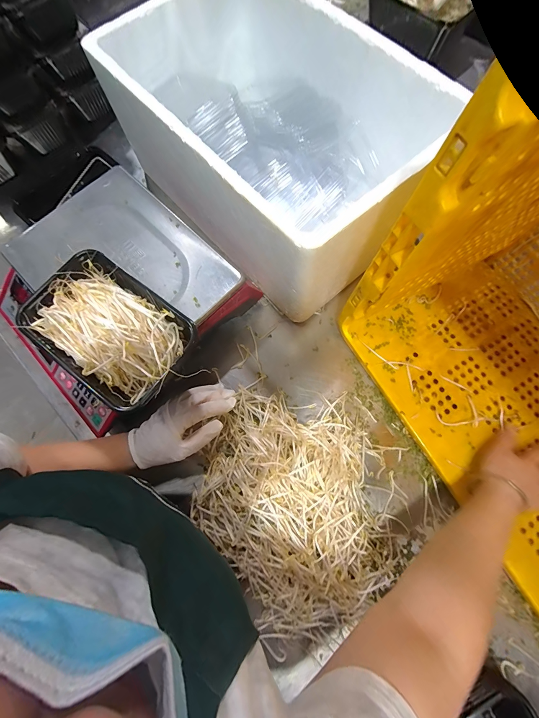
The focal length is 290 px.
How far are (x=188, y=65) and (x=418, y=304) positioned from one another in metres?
0.56

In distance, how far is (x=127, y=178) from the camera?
1.459ft

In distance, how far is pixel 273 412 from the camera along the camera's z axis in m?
0.44

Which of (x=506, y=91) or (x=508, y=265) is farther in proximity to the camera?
(x=508, y=265)

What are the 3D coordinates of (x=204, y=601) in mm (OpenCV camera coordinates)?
(-49, 184, 217)

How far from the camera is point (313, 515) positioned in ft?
1.25

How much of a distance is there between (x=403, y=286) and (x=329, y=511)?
12.17 inches

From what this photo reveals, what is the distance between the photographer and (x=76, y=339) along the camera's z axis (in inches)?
12.18

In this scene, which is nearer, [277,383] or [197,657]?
[197,657]

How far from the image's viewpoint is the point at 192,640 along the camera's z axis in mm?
192

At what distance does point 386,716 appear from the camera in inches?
7.74

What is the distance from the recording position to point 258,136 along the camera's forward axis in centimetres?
45.9

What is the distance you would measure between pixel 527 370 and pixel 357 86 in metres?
0.51

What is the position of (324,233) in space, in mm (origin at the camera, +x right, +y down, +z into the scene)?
(60, -134, 309)

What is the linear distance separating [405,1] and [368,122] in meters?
0.22

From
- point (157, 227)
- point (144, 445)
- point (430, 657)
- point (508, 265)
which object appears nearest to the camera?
point (430, 657)

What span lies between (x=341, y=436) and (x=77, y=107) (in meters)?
0.81

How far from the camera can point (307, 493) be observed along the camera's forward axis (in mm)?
391

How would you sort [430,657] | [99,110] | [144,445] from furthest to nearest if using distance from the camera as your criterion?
[99,110]
[144,445]
[430,657]

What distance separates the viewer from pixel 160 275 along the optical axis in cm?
40.6

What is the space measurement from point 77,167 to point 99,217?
0.615 ft

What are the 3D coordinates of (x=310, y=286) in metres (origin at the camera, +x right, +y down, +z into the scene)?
(0.054, -0.094, 0.376)

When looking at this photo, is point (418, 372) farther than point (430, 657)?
Yes
